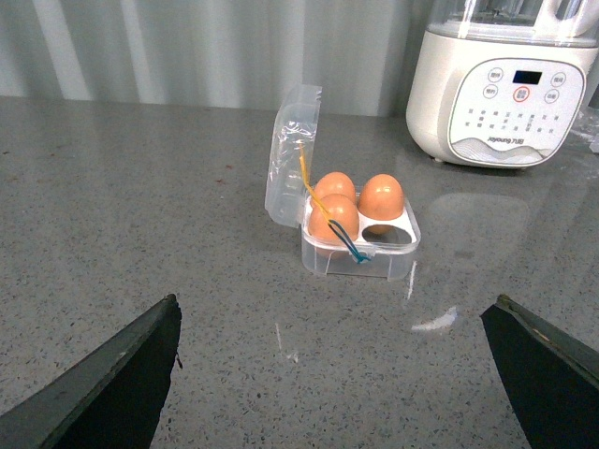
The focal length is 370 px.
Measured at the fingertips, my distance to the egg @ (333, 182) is twenty-four centimetres.
